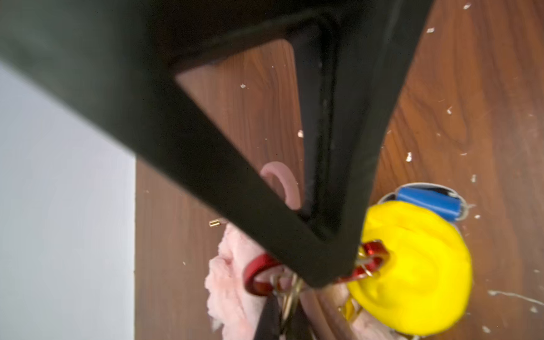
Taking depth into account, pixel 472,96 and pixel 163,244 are 471 millimetres apart.
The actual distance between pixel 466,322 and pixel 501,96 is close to 145 millimetres.
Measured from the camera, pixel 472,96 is 144 millimetres away.
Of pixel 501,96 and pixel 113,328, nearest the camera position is pixel 501,96.
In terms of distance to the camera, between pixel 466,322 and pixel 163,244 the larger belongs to pixel 163,244.
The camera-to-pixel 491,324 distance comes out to 126 millimetres.
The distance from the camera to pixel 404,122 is 169 millimetres.
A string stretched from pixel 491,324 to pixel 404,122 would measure 140 millimetres.
